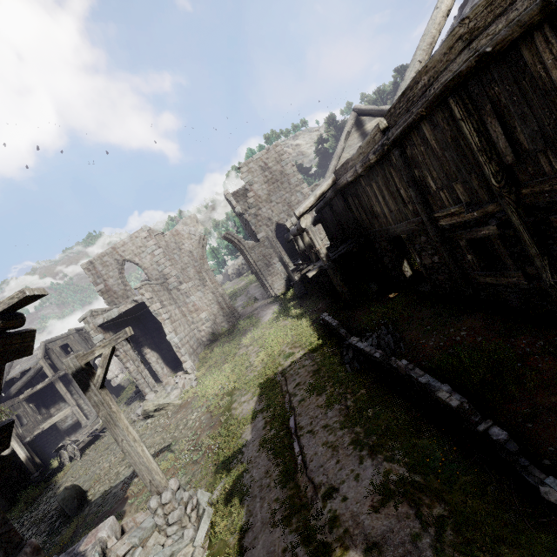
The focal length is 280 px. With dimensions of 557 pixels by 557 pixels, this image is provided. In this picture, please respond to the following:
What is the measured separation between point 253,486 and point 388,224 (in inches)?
351

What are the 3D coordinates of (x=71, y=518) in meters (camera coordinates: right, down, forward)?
(-7.53, 8.73, 10.14)

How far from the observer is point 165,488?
20.3 ft

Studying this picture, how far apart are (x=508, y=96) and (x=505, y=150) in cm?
86

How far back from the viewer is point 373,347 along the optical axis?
8336 mm

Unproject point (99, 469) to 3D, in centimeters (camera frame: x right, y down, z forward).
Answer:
(-831, 888, 1295)

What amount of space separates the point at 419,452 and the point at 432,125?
6.58 metres

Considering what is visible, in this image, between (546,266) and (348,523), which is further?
(546,266)

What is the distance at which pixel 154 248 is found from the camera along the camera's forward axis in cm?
2231

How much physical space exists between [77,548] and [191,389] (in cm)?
810

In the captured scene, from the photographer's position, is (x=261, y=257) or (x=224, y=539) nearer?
(x=224, y=539)

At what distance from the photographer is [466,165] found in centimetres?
585

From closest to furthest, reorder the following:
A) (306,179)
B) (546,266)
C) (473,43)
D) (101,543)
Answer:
(473,43) < (546,266) < (101,543) < (306,179)

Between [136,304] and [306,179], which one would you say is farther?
[306,179]

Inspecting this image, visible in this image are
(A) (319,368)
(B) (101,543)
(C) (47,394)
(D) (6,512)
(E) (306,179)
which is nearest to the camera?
(B) (101,543)

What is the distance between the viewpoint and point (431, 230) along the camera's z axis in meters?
7.75

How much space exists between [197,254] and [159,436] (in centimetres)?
1400

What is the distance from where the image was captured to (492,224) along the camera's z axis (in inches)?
231

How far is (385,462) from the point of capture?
5031 mm

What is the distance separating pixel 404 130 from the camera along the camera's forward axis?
6.85 meters

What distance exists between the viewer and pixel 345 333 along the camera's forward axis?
9500 mm

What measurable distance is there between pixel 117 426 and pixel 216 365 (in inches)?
422

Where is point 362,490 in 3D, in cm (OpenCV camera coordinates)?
(145, 367, 482)
